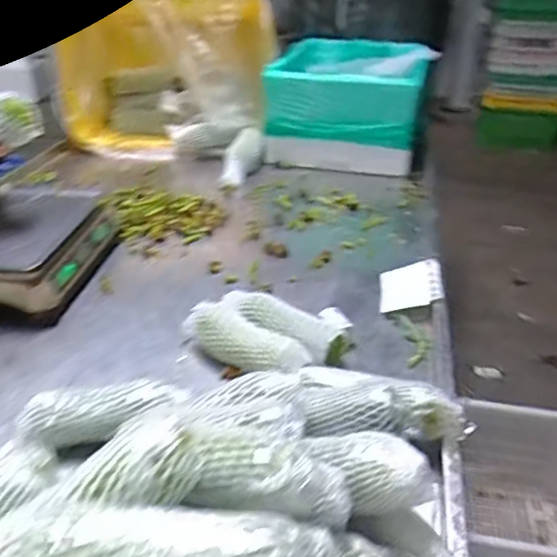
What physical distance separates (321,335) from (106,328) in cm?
36.6

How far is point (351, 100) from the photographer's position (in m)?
1.485

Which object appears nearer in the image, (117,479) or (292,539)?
(292,539)

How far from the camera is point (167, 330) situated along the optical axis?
0.953m

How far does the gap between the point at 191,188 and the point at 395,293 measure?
794 mm

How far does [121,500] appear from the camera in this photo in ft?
1.391

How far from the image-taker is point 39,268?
948 millimetres

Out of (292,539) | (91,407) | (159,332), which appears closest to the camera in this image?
(292,539)

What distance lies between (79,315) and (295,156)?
866mm

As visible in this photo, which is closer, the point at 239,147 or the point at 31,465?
the point at 31,465

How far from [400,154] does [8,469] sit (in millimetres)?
1234

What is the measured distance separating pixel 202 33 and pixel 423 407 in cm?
125.1

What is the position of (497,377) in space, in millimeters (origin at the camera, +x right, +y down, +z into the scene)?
(759, 343, 1983)

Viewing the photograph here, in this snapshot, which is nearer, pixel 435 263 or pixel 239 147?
pixel 435 263

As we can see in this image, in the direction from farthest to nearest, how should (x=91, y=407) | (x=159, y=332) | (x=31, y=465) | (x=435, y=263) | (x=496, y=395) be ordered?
(x=496, y=395) → (x=435, y=263) → (x=159, y=332) → (x=91, y=407) → (x=31, y=465)

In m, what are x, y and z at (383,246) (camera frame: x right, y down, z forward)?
(0.219, -0.066, 1.195)

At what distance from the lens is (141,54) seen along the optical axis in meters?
1.629

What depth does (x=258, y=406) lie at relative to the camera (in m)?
0.614

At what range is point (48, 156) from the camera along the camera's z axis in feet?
5.294

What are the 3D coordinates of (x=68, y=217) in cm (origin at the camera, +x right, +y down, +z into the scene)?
(-39.2, -11.3, 106.5)

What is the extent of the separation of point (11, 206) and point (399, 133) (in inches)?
36.45

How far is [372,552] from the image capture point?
1.770ft

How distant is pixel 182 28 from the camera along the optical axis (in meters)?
1.563
